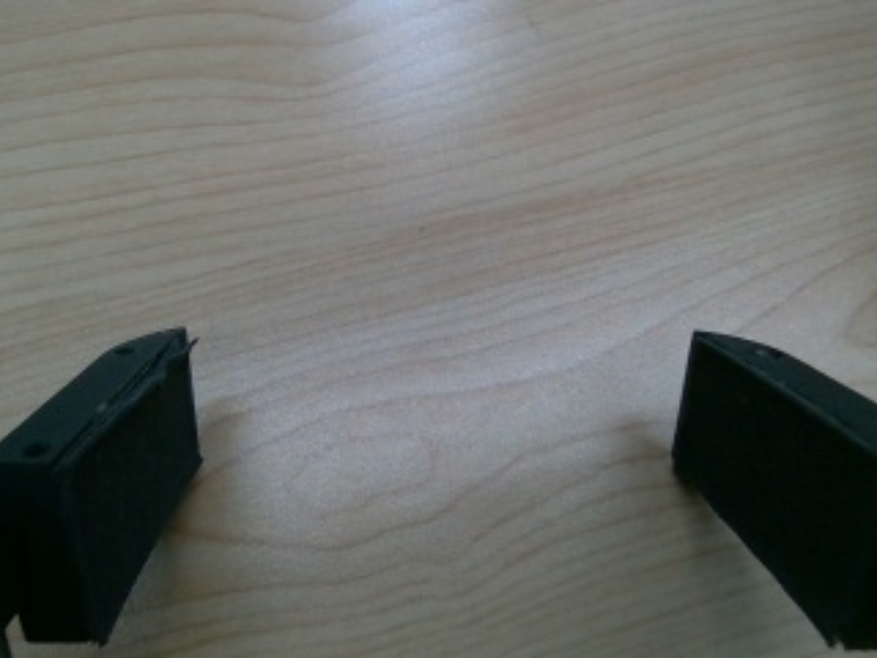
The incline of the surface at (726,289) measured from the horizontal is 0°.
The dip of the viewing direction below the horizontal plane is 62°.
